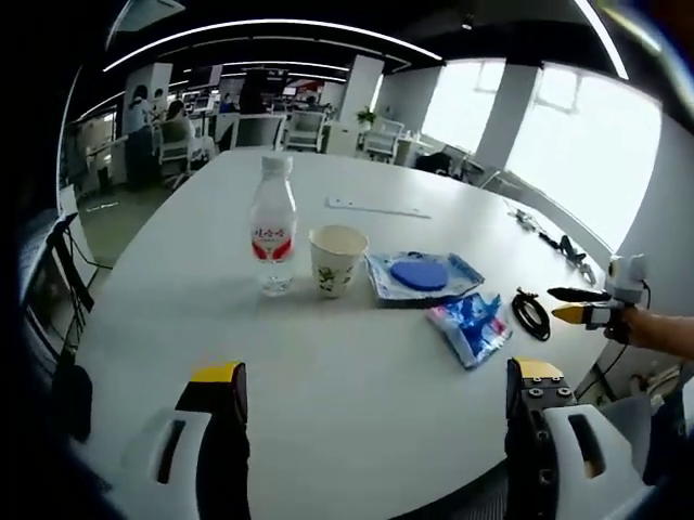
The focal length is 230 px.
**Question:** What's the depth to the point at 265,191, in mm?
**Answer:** 206

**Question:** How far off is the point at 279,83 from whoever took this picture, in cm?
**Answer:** 219.9

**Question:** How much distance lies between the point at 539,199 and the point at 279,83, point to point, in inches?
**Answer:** 140.5

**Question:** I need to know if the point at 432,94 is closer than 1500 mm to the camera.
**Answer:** No.

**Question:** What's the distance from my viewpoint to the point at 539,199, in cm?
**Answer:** 194.0

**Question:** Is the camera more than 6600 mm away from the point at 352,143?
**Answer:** No.

